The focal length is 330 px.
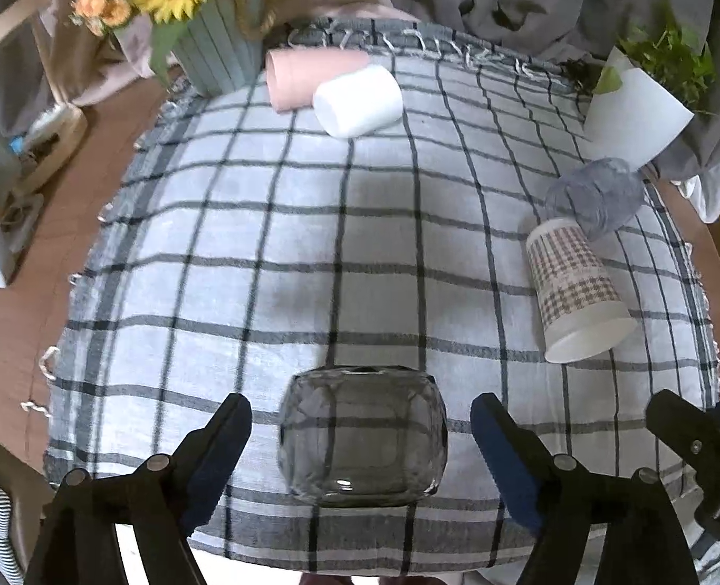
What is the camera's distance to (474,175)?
0.282 meters

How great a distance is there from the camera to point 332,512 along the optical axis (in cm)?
16.4

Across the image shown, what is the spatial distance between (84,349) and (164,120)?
292 millimetres

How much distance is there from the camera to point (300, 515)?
16.3 centimetres

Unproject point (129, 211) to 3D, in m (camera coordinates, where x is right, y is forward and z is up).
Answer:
(-0.224, 0.252, 0.083)

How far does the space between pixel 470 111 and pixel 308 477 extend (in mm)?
396

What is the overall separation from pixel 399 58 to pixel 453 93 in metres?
0.109

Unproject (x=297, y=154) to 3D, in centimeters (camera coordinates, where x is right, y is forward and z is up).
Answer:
(-5.8, 28.2, 13.0)

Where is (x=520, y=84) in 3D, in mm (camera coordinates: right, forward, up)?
(245, 379, 325)

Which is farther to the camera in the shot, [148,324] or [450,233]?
[450,233]

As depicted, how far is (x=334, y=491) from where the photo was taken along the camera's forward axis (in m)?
0.094

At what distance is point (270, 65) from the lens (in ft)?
0.912

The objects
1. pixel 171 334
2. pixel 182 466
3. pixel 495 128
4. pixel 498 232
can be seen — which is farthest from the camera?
pixel 495 128

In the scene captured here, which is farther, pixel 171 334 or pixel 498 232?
pixel 498 232

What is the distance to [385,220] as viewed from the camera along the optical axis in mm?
253

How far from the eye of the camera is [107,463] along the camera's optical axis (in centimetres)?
16.1

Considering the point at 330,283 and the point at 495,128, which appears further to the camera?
the point at 495,128

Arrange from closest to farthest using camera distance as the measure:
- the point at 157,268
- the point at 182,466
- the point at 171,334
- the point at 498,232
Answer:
the point at 182,466 → the point at 171,334 → the point at 157,268 → the point at 498,232

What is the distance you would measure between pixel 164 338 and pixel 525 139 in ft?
1.363

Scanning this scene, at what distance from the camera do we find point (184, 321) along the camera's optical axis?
0.693 feet

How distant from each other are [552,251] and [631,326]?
3.12 inches

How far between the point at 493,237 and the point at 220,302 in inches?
8.66

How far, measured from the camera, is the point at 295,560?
0.488ft
